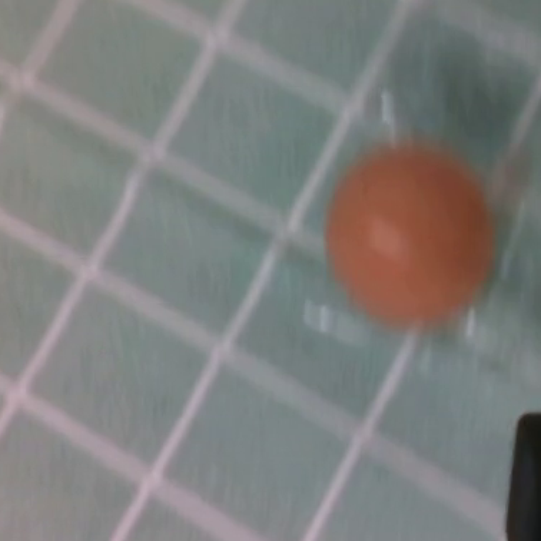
Query: In the real world, how wide is the egg located at (410, 226)? Reply in plain English.
Result: About 40mm across.
Query: Need depth of the egg located at (410, 226) from the camera. Reply in plain English.
Result: Roughly 196mm from the viewpoint.
